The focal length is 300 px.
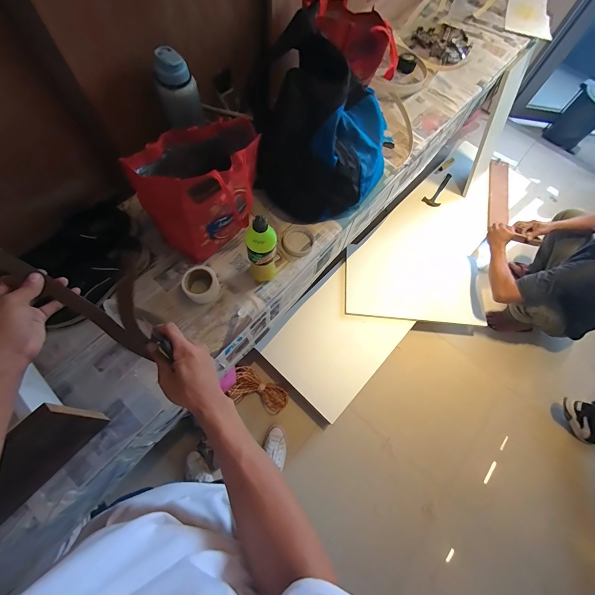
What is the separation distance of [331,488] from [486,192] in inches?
74.55

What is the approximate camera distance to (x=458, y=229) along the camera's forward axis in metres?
1.700

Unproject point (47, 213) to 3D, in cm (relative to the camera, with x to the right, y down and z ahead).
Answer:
(-67.4, -22.6, 79.8)

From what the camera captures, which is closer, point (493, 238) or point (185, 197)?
point (185, 197)

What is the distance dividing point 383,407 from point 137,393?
111.7cm

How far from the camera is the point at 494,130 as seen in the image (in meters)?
1.575

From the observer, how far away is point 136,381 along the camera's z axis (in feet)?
2.143

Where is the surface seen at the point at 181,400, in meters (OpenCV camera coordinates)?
(-0.168, 0.149, 0.427)

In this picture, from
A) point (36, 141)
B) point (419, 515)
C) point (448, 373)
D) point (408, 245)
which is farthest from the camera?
point (408, 245)

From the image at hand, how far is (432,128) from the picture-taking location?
1032 millimetres

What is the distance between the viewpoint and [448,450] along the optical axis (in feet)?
4.372

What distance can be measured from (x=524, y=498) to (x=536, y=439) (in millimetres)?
277

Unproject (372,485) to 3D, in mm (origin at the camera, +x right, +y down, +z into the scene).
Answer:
(342, 854, 1345)

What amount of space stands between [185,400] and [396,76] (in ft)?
4.236

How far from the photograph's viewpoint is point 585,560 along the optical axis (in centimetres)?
125.3

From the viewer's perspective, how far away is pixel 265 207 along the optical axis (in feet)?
2.785

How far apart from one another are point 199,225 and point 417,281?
1.320 metres

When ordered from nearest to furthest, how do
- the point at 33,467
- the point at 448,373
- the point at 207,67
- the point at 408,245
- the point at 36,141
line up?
1. the point at 33,467
2. the point at 36,141
3. the point at 207,67
4. the point at 448,373
5. the point at 408,245

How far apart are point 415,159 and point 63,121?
99.5 centimetres

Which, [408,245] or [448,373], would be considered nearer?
[448,373]

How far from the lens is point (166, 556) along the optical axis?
31.7 centimetres

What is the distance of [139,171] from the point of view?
597 millimetres
